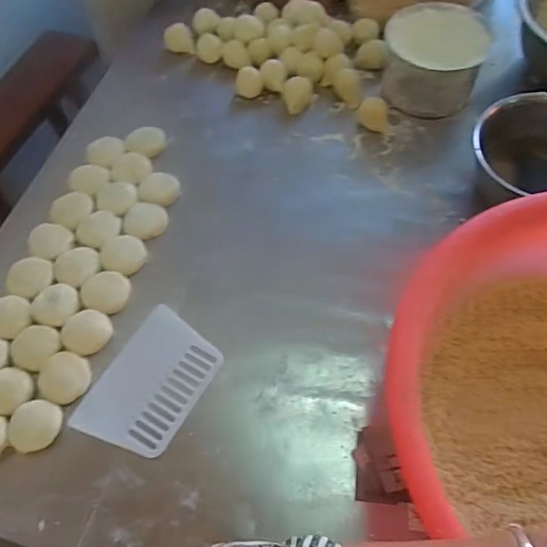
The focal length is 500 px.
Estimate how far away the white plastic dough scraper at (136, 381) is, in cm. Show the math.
Edge pixels: (190, 325), (104, 441)
True span ≈ 16.6 cm
Span in the image = √((190 - 104)² + (441 - 325)²) = 144 px
Distance = focal length × true span / span in the image = 500 × 16.6 / 144 = 57.6 cm
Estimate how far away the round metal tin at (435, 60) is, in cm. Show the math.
Edge pixels: (435, 2), (435, 118)
True span ≈ 17.5 cm
Span in the image = 118 - 2 = 116 px
Distance = focal length × true span / span in the image = 500 × 17.5 / 116 = 75.4 cm
